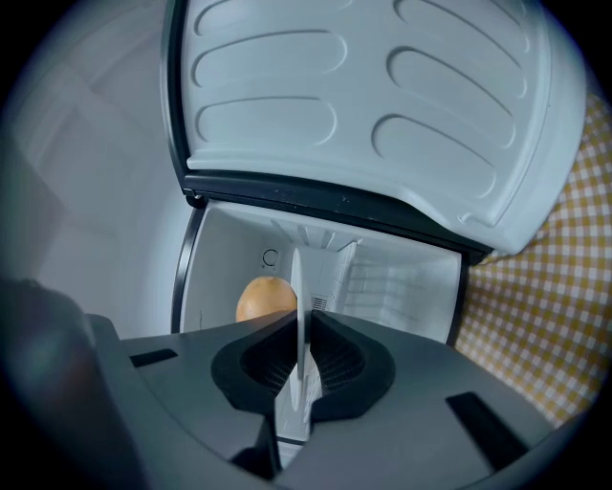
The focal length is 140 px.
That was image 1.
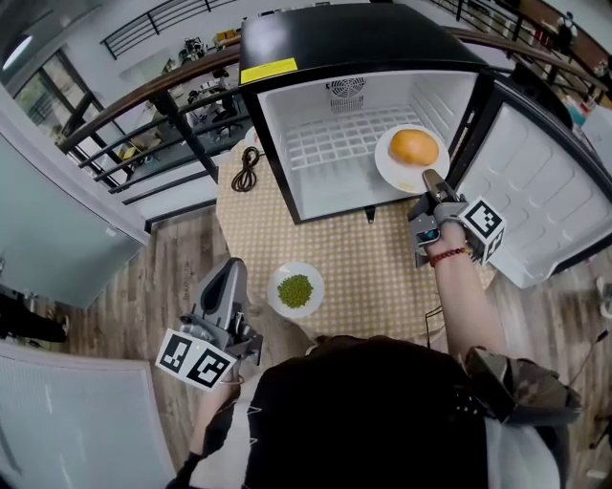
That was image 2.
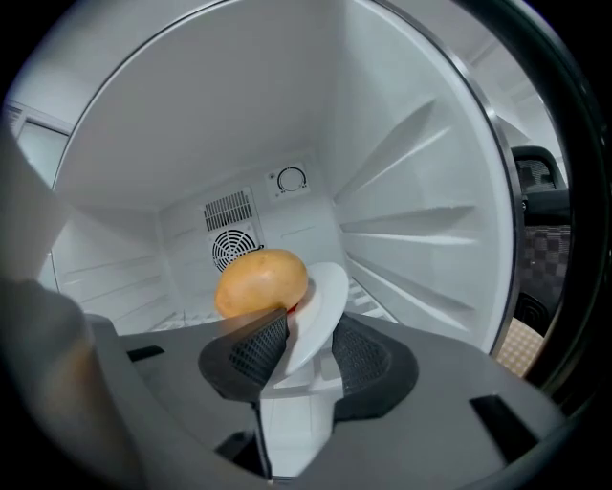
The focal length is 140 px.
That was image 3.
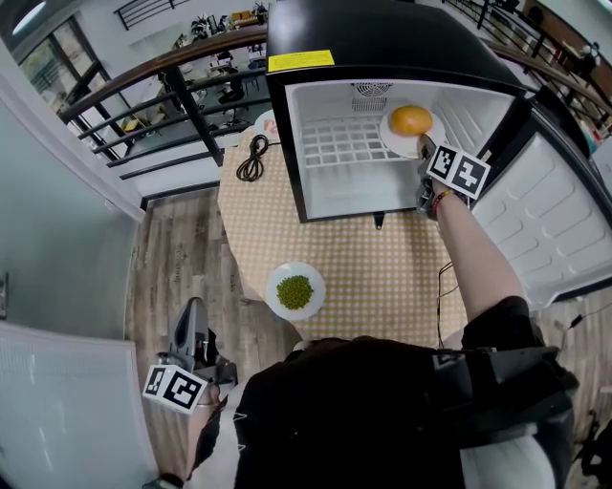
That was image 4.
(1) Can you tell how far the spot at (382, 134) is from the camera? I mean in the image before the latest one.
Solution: ~6.8 centimeters.
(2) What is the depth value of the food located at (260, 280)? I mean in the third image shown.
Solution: ~11.2 centimeters.
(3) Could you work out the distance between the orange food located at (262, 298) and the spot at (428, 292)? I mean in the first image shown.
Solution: ~29.3 centimeters.
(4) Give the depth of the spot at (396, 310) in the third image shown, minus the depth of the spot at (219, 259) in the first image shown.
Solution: -13.4 centimeters.
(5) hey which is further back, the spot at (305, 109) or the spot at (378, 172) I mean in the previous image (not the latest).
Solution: The spot at (305, 109).
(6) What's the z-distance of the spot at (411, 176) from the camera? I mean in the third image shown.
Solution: ~6.1 centimeters.
